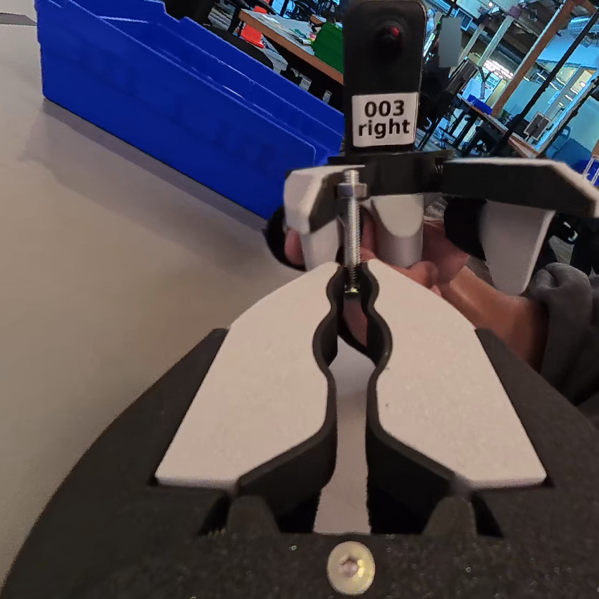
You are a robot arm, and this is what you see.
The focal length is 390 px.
Operator: Find the real distance, not the image one, between the spot at pixel <135, 100> and the spot at pixel <392, 282>. (Unit: centimeters) Digits only.
Robot: 39.8
Operator: How far is the spot at pixel <135, 100> from me, looking through this camera (centimeters)? Digits only.
Robot: 40.9
Operator: depth of the spot at pixel <392, 282>
(Unit: centimeters) Digits only.
Robot: 10.9
Operator: how far away is the spot at pixel <287, 274> from the spot at pixel <415, 56>
(Unit: centimeters) Digits only.
Robot: 22.7
Operator: If I'm looking through this camera, how far away is the spot at pixel <380, 221> (centimeters)? Digits only.
Robot: 20.4
Operator: How much distance separates the camera from the spot at pixel <287, 274> (centimeters)? Digits only.
Robot: 39.3
Operator: Report the depth value at the spot at pixel <406, 74>. (Unit: centimeters) Digits only.
Robot: 21.3
